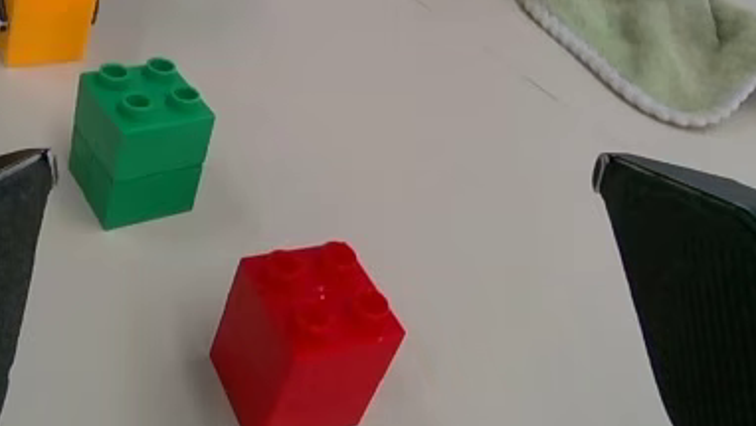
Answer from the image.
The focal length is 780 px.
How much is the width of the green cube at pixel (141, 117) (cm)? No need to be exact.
4 cm
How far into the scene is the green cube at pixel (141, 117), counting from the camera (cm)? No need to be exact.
22 cm
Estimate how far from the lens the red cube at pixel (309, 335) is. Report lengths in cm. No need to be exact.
18 cm
